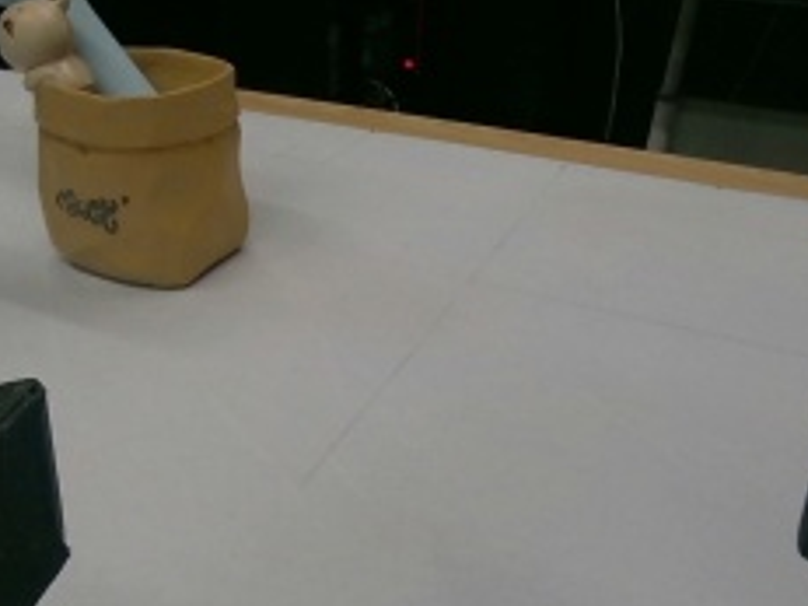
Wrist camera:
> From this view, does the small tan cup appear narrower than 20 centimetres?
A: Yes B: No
A: Yes
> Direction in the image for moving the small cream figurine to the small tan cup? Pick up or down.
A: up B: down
B: down
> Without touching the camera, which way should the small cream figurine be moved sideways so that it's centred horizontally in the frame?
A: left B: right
B: right
